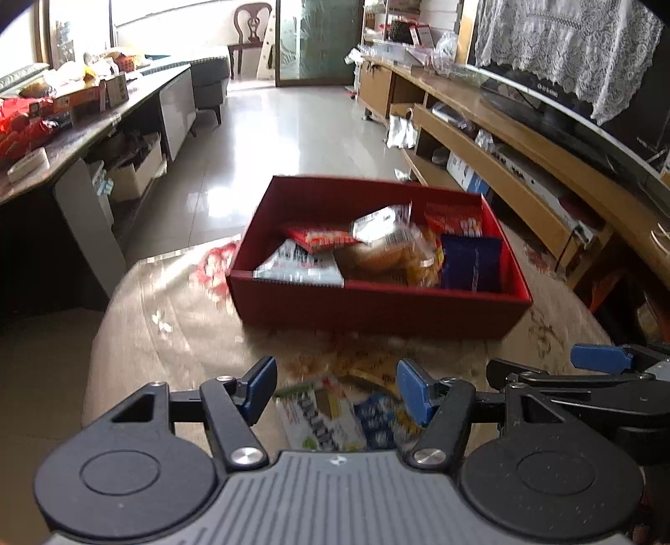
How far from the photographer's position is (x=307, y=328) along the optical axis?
0.30m

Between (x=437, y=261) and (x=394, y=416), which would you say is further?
(x=437, y=261)

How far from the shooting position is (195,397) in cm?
9.1

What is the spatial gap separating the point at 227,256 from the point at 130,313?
0.14 metres

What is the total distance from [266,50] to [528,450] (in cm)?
322.4

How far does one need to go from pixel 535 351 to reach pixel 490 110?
62.0 cm

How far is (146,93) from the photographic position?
63.3 cm

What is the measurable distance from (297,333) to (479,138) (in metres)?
0.62

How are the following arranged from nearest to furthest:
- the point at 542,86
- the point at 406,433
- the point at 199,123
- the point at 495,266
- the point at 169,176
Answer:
1. the point at 406,433
2. the point at 495,266
3. the point at 542,86
4. the point at 169,176
5. the point at 199,123

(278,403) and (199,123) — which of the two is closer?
(278,403)

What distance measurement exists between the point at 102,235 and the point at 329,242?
1.516ft

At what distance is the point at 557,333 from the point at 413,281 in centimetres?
19.7

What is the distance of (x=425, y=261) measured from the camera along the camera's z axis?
32.5 cm

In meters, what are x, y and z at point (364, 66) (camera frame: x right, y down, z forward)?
(0.134, -1.164, 1.314)

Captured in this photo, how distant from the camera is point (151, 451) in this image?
0.05 meters

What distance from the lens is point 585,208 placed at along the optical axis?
1.388 feet

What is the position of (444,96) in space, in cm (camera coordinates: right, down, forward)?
(26.7, -48.9, 64.4)

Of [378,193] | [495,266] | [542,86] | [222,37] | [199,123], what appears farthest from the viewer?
[222,37]

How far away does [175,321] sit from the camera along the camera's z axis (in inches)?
11.65

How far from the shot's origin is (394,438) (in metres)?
0.23

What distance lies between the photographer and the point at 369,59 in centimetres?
121.4

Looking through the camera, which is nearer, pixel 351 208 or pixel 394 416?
pixel 394 416

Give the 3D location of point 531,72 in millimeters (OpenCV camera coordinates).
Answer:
(514, -581, 556)
